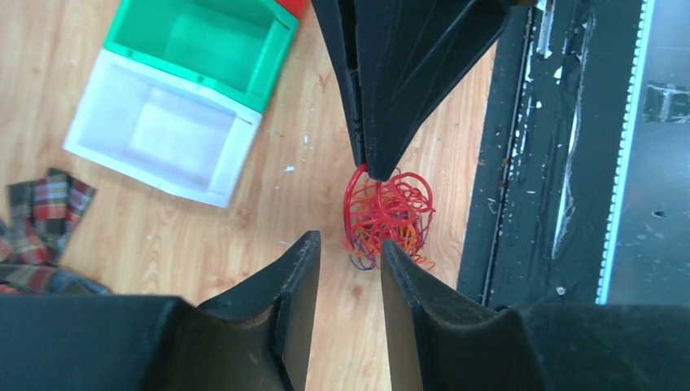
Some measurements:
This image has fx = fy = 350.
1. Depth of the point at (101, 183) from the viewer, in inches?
Roughly 18.4 in from the viewpoint.
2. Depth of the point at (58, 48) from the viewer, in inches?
Roughly 18.9 in from the viewpoint.
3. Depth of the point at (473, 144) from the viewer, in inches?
Roughly 16.6 in from the viewpoint.
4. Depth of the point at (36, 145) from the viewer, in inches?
Roughly 18.8 in from the viewpoint.
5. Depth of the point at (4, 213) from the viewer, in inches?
Roughly 18.8 in from the viewpoint.
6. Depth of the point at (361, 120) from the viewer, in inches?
Roughly 5.2 in from the viewpoint.
